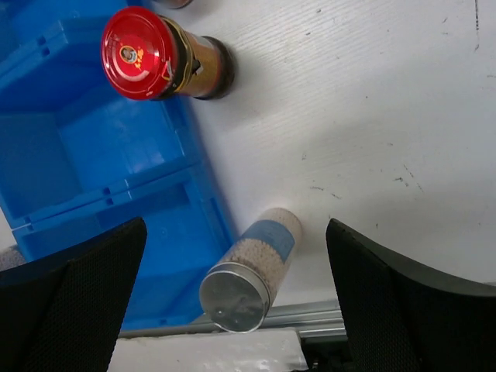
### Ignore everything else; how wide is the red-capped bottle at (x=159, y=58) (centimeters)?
6.4 cm

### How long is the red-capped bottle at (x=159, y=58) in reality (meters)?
0.124 m

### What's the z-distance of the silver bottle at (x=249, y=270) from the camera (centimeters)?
23.7 cm

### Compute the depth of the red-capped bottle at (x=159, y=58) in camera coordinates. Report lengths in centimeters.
21.8 cm

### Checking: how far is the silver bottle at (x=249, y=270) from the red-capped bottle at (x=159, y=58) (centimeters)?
17.3 cm

